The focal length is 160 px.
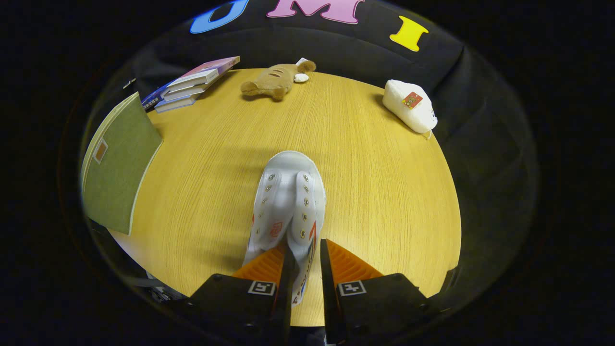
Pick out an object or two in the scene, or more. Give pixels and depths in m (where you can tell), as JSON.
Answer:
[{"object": "brown plush toy", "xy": [274, 81], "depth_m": 0.294}, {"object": "wooden table", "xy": [384, 192], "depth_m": 0.243}, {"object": "white plush toy", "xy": [411, 105], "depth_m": 0.287}, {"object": "white high-top shoe", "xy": [288, 197], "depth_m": 0.152}, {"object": "green fabric-covered storage box", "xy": [120, 168]}]

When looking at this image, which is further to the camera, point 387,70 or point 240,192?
point 387,70

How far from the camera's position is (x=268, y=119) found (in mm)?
293

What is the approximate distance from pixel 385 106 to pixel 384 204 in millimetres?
349

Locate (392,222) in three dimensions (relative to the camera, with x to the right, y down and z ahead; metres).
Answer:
(0.128, 0.079, 0.218)

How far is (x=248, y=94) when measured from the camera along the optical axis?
296 millimetres

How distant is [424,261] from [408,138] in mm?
321

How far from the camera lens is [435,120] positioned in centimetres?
30.4

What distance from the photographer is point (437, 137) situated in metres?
0.381

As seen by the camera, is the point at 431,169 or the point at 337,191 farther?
the point at 431,169

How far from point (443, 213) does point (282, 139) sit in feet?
1.221

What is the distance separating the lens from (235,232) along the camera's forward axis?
7.28 inches

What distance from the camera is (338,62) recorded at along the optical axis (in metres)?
0.462

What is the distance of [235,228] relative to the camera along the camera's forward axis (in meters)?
0.187

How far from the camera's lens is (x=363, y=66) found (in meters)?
0.463

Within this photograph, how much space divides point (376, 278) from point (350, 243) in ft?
0.438

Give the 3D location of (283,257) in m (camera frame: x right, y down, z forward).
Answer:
(-0.023, 0.071, 0.110)

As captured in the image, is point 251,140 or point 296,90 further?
point 296,90
